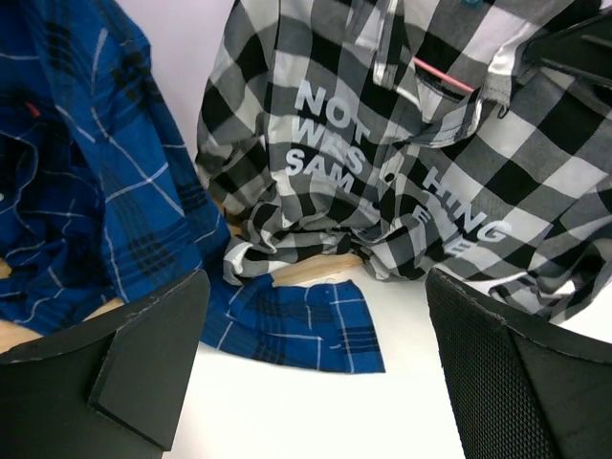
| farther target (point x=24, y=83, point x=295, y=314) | Point x=295, y=314 |
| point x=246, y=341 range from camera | 46.4 centimeters |
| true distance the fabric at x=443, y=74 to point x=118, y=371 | 33.4 centimeters |
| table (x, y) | x=287, y=411 |
